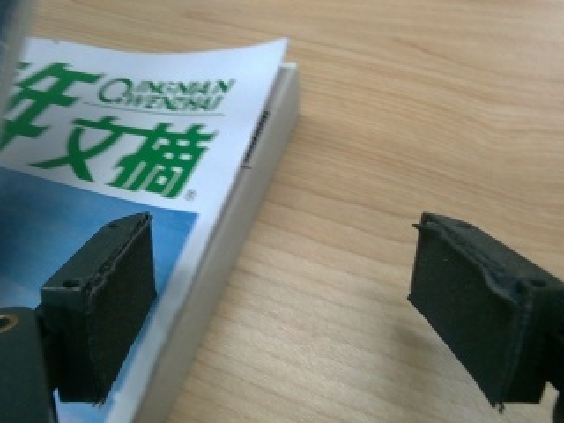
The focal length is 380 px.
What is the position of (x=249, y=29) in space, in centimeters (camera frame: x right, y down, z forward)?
(-1.7, -9.6, 20.1)

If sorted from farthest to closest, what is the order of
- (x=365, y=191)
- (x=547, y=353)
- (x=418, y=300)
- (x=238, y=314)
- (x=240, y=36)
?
(x=240, y=36) → (x=365, y=191) → (x=238, y=314) → (x=418, y=300) → (x=547, y=353)

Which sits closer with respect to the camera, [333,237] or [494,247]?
[494,247]

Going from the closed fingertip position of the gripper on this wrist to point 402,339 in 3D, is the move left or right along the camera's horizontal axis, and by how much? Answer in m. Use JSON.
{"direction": "right", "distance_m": 0.035}

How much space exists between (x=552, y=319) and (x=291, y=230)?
0.082m

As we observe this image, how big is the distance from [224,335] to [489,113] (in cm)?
13.3

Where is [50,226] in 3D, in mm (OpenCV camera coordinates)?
(-77, 5, 120)

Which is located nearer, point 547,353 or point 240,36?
point 547,353

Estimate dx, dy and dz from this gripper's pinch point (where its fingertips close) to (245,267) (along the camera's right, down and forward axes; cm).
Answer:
(-1.2, 1.2, 1.7)

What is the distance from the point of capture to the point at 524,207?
136mm

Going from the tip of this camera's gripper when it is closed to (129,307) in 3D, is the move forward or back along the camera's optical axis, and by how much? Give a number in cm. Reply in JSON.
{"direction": "back", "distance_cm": 3.9}

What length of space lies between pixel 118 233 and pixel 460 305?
71 millimetres

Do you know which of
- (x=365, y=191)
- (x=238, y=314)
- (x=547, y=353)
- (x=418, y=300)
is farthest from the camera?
(x=365, y=191)

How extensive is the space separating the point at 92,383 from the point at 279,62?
0.376 feet

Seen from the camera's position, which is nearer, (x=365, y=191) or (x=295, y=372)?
(x=295, y=372)

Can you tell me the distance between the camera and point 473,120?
0.516 feet

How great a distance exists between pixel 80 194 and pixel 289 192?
0.074m

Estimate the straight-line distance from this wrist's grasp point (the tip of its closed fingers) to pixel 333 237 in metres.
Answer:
0.028

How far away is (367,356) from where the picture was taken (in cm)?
11.3

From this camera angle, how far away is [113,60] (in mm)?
165

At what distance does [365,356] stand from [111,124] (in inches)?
4.78

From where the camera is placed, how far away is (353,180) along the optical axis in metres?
0.146

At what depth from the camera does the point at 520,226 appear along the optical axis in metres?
0.132

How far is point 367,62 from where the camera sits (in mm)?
180

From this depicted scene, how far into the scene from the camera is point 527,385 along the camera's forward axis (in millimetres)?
69

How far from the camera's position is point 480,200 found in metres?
0.138

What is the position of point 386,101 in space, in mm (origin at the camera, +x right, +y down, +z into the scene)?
(44, -47, 166)
